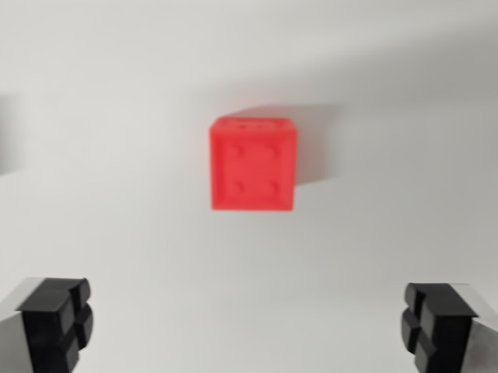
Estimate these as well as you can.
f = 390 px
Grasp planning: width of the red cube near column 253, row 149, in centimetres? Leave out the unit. 5.3
